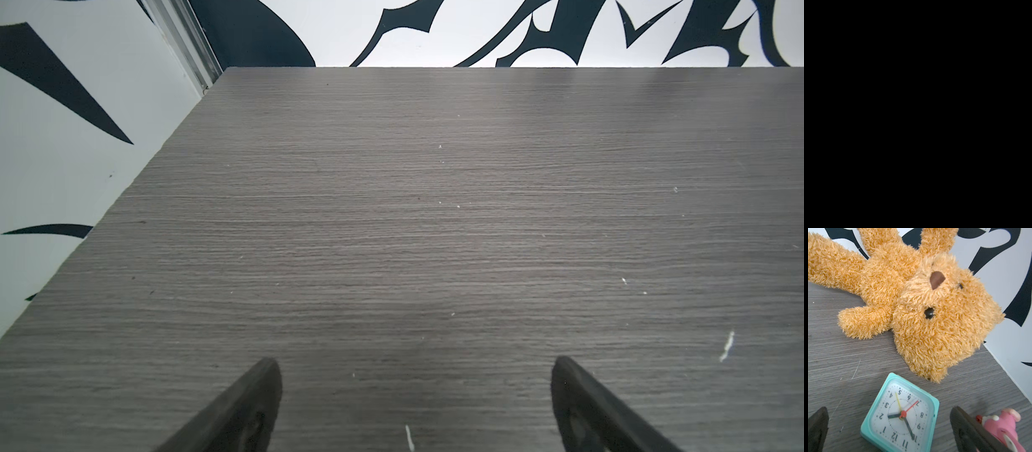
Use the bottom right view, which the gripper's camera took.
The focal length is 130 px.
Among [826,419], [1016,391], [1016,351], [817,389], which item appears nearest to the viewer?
[826,419]

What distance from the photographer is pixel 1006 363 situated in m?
0.32

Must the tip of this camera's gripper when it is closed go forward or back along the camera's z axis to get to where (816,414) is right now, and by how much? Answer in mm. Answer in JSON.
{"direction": "back", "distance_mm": 28}

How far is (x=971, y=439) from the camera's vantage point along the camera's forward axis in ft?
0.26

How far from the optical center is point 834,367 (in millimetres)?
138

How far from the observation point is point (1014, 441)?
13.9cm

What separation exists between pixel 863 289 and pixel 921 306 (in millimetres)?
108

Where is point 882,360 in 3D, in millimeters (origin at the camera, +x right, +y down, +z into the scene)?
(-54, 27, 169)

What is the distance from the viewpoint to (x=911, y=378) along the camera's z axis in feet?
0.56

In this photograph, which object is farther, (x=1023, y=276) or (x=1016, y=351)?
(x=1016, y=351)

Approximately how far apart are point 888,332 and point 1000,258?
11.23 inches

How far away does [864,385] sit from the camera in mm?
140

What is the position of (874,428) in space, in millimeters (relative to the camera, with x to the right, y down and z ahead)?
(-39, 71, 101)

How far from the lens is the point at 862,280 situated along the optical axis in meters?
0.18

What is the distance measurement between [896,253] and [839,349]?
0.15 meters

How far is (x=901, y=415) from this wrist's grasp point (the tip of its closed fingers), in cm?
2.6

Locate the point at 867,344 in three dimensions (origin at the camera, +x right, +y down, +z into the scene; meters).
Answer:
(-0.080, 0.007, 0.175)

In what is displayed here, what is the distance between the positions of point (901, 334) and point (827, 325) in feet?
0.40

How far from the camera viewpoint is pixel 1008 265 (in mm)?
302

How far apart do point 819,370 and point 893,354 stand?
0.320 feet

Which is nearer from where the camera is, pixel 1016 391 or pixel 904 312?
pixel 904 312

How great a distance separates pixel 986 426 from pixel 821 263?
0.29m

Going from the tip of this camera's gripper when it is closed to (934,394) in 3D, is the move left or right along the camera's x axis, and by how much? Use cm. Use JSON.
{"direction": "right", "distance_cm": 3.8}

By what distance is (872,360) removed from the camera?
6.42 inches

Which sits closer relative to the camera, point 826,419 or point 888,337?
point 826,419

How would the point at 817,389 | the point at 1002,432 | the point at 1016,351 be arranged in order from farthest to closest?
the point at 1016,351
the point at 1002,432
the point at 817,389

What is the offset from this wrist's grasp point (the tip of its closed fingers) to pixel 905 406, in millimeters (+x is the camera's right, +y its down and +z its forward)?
(6, 8, 28)
